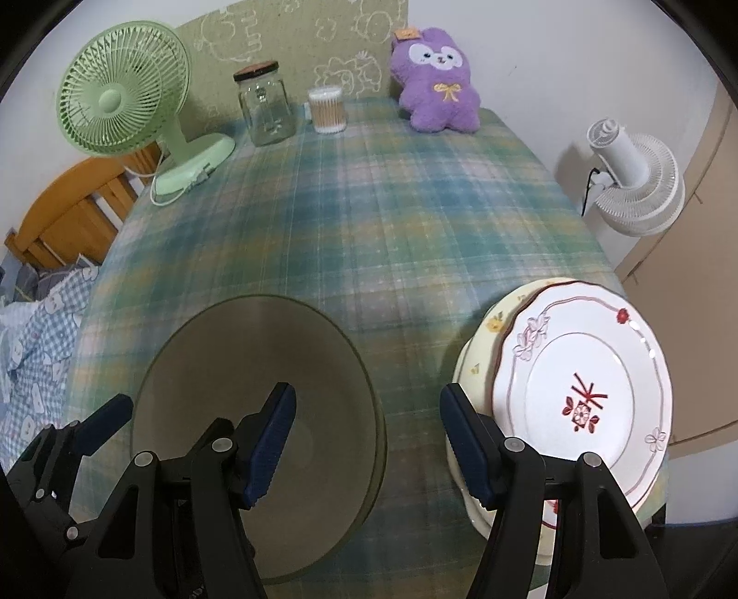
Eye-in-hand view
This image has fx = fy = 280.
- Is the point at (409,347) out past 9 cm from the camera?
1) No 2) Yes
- 2) Yes
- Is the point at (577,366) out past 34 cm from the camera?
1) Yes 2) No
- 2) No
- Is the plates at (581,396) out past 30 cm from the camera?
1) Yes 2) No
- 2) No
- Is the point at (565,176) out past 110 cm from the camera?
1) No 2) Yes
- 1) No
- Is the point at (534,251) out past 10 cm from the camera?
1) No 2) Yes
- 2) Yes
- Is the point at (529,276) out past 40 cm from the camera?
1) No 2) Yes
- 1) No
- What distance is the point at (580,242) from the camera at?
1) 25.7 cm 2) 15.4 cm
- 1) 25.7 cm
